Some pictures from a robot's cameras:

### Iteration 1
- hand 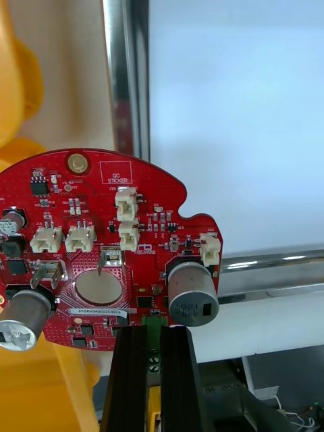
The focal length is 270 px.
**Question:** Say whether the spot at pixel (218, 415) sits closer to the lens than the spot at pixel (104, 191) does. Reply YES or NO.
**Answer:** NO

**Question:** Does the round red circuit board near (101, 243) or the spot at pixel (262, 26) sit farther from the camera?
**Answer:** the spot at pixel (262, 26)

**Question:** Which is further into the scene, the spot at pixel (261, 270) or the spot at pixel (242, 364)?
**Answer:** the spot at pixel (242, 364)


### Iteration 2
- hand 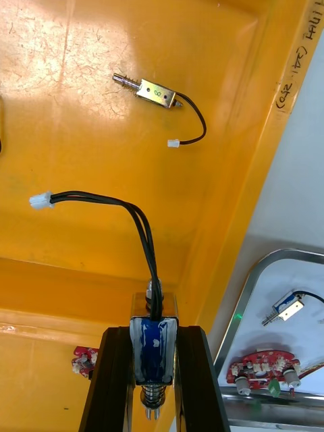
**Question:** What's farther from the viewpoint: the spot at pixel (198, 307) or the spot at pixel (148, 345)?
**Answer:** the spot at pixel (198, 307)

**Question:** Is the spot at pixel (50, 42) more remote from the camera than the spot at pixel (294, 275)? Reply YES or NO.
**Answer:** NO

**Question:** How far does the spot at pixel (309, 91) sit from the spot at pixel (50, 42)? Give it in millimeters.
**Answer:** 230 mm

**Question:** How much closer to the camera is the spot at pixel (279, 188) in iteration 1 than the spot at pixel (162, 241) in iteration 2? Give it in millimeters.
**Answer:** 53 mm


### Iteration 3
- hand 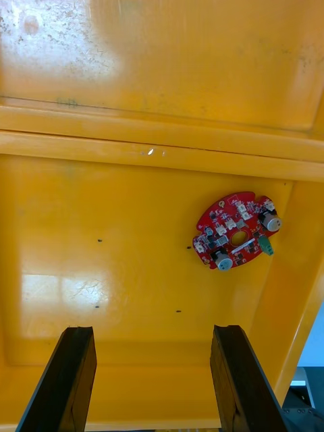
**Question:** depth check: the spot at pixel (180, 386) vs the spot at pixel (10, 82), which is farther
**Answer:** the spot at pixel (180, 386)

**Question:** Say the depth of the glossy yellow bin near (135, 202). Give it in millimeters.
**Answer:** 263 mm

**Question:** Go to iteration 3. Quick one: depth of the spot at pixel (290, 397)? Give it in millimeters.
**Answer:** 611 mm

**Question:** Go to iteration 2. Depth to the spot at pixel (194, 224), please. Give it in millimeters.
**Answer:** 274 mm

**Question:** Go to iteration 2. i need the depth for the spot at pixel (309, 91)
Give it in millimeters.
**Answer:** 239 mm

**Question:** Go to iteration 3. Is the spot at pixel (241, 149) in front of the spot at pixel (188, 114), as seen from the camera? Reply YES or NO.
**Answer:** YES

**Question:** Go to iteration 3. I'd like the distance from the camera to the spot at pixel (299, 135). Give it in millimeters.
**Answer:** 247 mm

